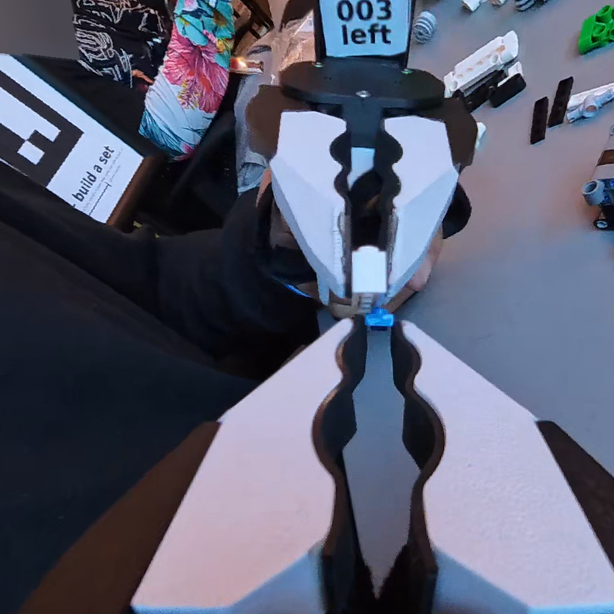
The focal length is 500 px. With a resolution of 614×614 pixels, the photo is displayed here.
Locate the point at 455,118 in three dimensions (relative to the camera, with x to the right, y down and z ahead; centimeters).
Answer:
(6.2, -7.5, 20.9)

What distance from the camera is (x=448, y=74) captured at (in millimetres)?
406

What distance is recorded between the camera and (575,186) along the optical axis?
0.244 metres

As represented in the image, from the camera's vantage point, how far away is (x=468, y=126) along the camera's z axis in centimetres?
20.2

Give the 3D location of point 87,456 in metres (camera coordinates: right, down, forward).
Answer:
(-0.099, 0.072, 0.244)

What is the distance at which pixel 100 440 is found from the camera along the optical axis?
9.91 inches

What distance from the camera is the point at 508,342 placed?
0.225 metres

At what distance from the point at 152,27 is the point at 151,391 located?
39.70 inches

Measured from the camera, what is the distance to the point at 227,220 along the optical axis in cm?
36.1

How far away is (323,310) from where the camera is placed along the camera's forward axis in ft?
1.174

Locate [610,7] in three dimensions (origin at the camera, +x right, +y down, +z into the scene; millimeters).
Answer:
(172, -165, 282)

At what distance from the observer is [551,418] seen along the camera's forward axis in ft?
0.613

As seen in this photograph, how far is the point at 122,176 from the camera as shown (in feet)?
2.286
